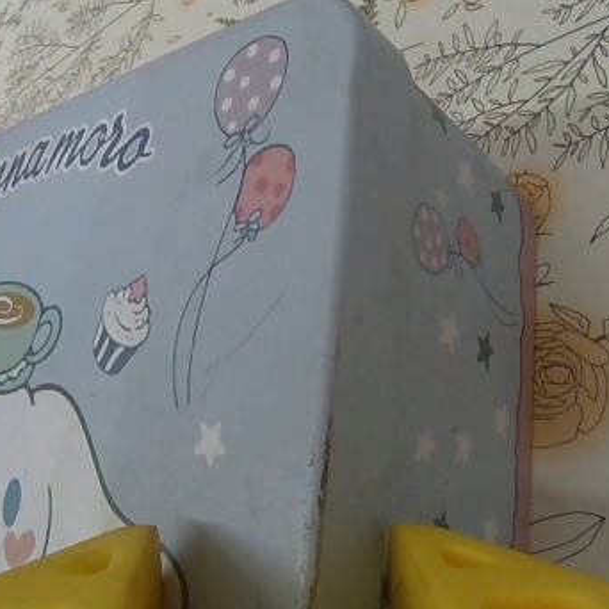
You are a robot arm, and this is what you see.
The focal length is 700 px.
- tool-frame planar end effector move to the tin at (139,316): 21 mm to the left; 23 mm up.
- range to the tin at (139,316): 109 mm.
